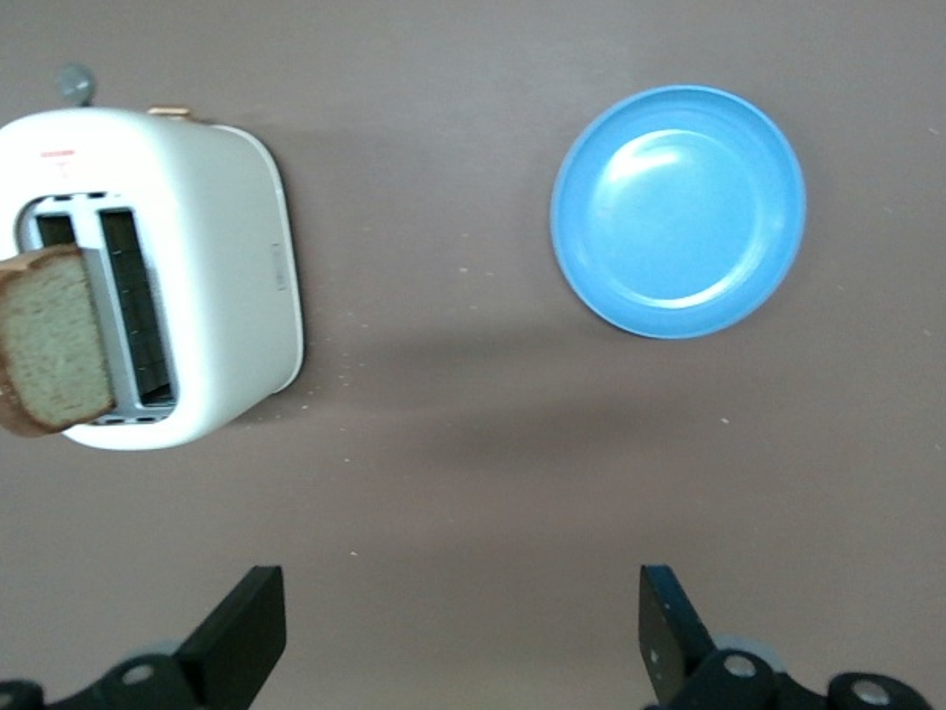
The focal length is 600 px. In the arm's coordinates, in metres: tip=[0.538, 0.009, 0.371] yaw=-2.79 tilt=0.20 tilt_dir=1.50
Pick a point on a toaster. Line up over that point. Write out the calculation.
Toaster: pixel (171, 202)
Spot straight below the gripper: (524, 306)
Error right in the image ≈ -0.208 m
Error up in the image ≈ 0.099 m
Image right, in the arm's axes = (cos(yaw), sin(yaw)) = (cos(-2.79), sin(-2.79)) = (-0.939, -0.344)
Image up, in the arm's axes = (-sin(yaw), cos(yaw)) = (0.344, -0.939)
Move = error right × image right + error up × image up = -0.208 × (-0.939, -0.344) + 0.099 × (0.344, -0.939) = (0.229, -0.021) m
Goal = tip + move = (0.538, 0.009) + (0.229, -0.021) = (0.767, -0.012) m
Distance to move = √(0.229² + (-0.021)²) = 0.230 m
Lined up before the move (within 0.02 m)? 0.230 ≥ 0.02, so no
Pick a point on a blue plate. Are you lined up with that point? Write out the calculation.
Blue plate: pixel (678, 196)
Spot straight below the gripper: (524, 306)
Error right in the image ≈ 0.127 m
Error up in the image ≈ 0.091 m
Image right, in the arm's axes = (cos(yaw), sin(yaw)) = (cos(-2.79), sin(-2.79)) = (-0.939, -0.344)
Image up, in the arm's axes = (-sin(yaw), cos(yaw)) = (0.344, -0.939)
Move = error right × image right + error up × image up = 0.127 × (-0.939, -0.344) + 0.091 × (0.344, -0.939) = (-0.088, -0.129) m
Goal = tip + move = (0.538, 0.009) + (-0.088, -0.129) = (0.450, -0.120) m
Distance to move = √((-0.088)² + (-0.129)²) = 0.156 m
Lined up (within 0.02 m)? 0.156 ≥ 0.02, so no
